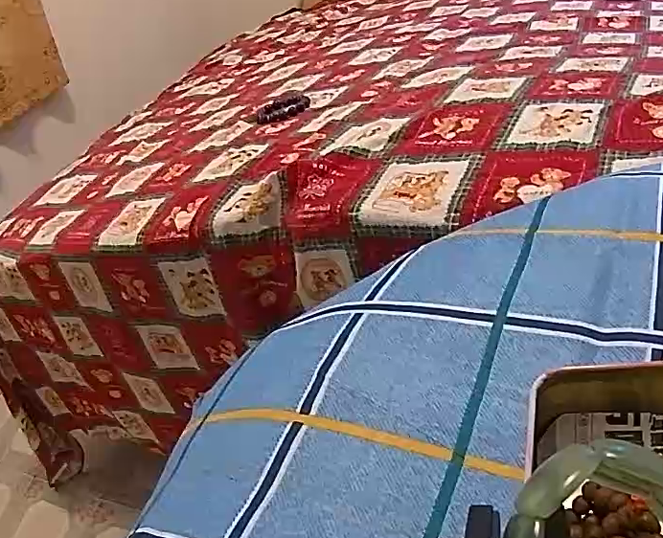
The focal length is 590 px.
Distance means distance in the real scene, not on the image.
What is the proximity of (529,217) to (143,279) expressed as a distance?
1.514ft

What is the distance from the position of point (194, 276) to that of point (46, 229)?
0.33 meters

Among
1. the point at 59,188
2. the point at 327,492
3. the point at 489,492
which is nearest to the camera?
the point at 489,492

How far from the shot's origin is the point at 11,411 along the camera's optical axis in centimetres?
103.2

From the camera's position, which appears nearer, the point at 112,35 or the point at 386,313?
the point at 386,313

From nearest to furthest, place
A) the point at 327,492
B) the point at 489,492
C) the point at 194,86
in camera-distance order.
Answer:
the point at 489,492 → the point at 327,492 → the point at 194,86

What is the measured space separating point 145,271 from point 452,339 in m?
0.46

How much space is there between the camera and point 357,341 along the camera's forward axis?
30.3cm

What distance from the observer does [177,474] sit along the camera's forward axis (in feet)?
0.93

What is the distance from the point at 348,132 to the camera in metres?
0.61

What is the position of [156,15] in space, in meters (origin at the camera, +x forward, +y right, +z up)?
(2.320, -0.815, 1.090)

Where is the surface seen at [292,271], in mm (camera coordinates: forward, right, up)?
(584, -39, -2)

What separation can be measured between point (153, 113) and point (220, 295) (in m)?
0.69

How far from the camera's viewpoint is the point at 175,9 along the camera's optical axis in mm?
2409

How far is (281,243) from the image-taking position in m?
0.58

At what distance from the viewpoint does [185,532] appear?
0.780 ft

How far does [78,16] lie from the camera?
197.4cm

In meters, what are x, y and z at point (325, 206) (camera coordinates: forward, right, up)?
(0.514, -0.007, 0.054)

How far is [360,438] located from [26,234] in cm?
76.0

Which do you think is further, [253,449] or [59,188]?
[59,188]

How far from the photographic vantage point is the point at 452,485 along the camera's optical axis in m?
0.22

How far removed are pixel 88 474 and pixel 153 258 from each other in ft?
2.88

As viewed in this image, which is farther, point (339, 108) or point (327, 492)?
point (339, 108)
